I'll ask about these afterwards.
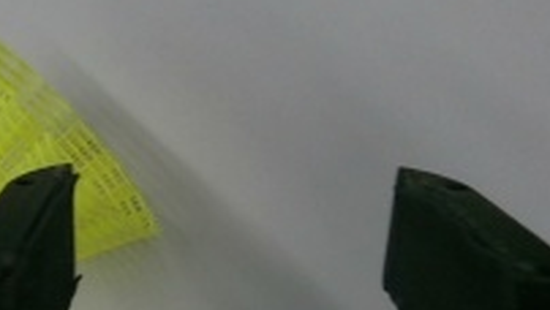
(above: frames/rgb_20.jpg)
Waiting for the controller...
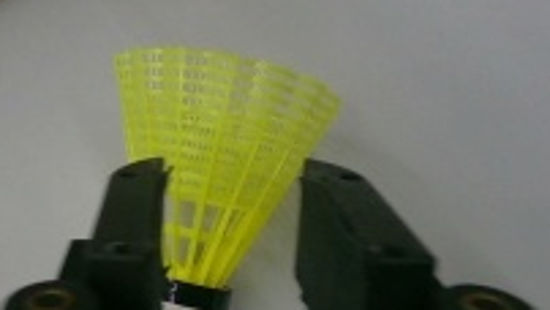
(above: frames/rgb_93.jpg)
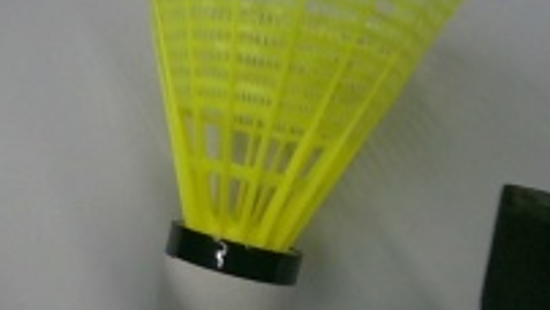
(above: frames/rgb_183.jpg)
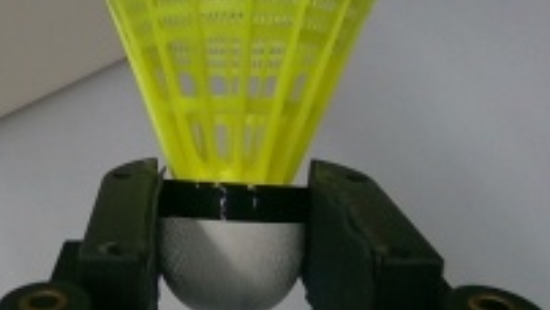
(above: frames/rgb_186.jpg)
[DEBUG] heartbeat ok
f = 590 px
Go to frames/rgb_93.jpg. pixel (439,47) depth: 21.0 cm
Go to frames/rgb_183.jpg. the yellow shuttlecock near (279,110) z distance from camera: 10.5 cm
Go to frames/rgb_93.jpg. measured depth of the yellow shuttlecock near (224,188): 14.7 cm
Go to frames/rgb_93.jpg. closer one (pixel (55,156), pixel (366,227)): pixel (366,227)
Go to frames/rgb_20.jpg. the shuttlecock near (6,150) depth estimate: 12.0 cm
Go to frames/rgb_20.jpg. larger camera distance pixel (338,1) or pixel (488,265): pixel (338,1)
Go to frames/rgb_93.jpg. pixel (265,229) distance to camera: 18.3 cm
